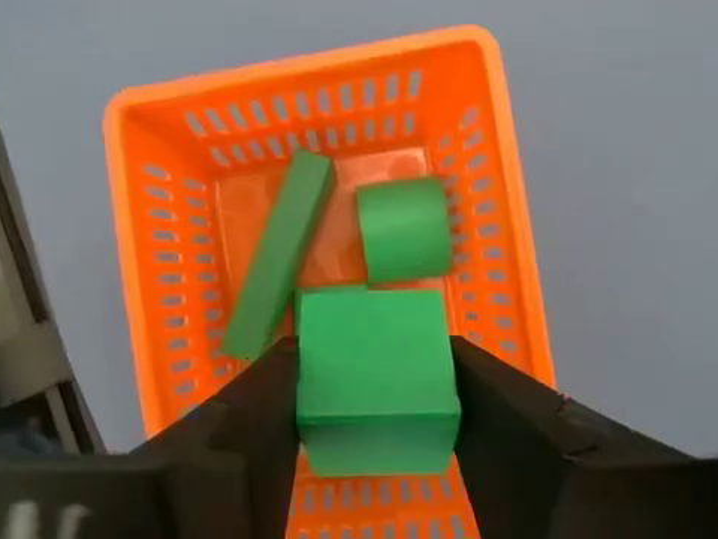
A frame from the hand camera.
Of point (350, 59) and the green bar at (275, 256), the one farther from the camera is the green bar at (275, 256).
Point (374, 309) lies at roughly 0.097 meters from the camera.
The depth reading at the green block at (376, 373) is 0.089 meters.
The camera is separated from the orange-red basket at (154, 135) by 0.148 meters.
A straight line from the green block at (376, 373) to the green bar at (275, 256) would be 0.089 meters long.
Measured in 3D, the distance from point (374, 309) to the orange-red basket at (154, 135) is 0.098 meters.
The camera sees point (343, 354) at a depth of 0.091 meters.
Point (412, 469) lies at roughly 0.099 meters from the camera.
